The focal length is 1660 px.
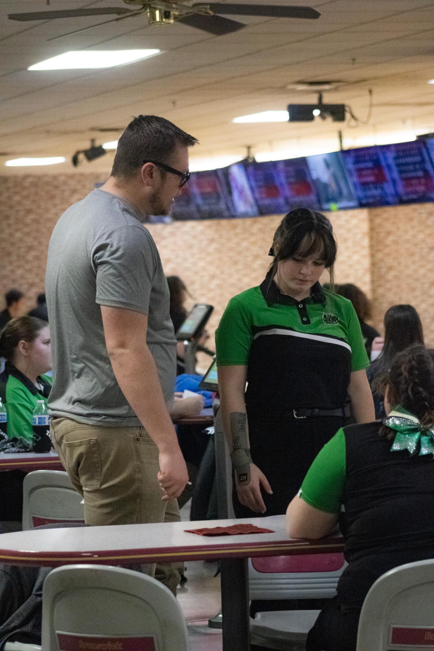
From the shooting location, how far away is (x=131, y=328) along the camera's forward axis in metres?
3.72

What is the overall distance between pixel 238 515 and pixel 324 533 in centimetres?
97

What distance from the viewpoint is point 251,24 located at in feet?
33.6

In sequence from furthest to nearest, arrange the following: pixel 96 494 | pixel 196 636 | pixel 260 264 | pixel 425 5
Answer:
pixel 260 264, pixel 425 5, pixel 196 636, pixel 96 494

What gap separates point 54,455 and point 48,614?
348 cm

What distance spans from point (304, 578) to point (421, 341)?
153 inches

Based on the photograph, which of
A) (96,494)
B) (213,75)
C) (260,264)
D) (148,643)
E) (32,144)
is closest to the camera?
(148,643)

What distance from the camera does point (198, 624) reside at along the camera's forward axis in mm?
6671

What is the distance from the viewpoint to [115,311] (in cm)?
372

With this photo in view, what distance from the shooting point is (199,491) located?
29.2ft

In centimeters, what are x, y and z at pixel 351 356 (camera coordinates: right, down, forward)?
(38, 9, 476)

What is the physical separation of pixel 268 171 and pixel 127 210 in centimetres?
1258

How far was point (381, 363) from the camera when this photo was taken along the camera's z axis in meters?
8.03

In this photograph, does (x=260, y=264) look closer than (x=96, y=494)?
No

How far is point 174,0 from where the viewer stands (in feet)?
24.8

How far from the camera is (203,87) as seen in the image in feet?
45.2

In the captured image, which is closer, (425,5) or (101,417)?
(101,417)

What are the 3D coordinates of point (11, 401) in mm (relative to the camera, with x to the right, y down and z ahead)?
(-938, 347, 7572)

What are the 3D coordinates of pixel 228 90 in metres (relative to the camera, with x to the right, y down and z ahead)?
(0.10, -1.99, 14.08)

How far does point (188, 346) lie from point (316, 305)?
7.50 m

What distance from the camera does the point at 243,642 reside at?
13.2ft

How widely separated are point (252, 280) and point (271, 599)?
734 inches

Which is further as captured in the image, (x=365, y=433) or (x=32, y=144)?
(x=32, y=144)
